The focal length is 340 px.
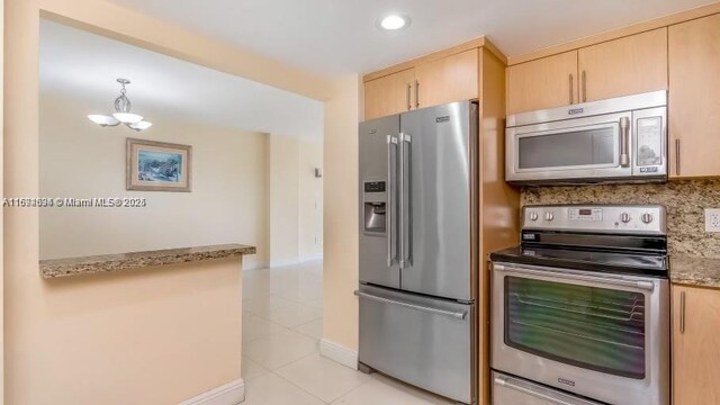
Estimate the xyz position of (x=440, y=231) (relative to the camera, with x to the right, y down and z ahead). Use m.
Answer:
(0.50, 0.18, 2.13)

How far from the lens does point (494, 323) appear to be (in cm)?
203

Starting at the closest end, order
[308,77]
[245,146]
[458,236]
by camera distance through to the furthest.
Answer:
[458,236], [308,77], [245,146]

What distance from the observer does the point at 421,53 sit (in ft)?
7.53

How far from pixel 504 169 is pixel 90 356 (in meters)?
2.53

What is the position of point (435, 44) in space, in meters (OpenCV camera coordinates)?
(0.48, -0.99, 2.16)

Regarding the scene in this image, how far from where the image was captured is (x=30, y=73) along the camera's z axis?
4.97 feet

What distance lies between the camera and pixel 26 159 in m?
1.50

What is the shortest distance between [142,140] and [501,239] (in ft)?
16.1

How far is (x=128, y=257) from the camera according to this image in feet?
5.83

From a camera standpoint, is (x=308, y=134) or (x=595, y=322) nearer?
(x=595, y=322)

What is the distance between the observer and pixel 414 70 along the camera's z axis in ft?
7.79

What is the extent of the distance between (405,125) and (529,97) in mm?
822

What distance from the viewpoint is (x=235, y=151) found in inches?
236

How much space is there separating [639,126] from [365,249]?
5.79ft

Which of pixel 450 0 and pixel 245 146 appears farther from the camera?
pixel 245 146

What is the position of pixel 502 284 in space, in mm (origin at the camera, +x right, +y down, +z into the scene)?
(827, 474, 2000)

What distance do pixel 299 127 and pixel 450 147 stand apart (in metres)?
4.16

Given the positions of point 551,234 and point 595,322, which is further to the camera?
point 551,234

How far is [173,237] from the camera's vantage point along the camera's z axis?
5.21 m

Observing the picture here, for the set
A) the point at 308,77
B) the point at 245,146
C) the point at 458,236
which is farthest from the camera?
the point at 245,146

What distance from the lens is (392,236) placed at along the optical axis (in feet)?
7.47

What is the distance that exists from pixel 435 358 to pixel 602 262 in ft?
3.53
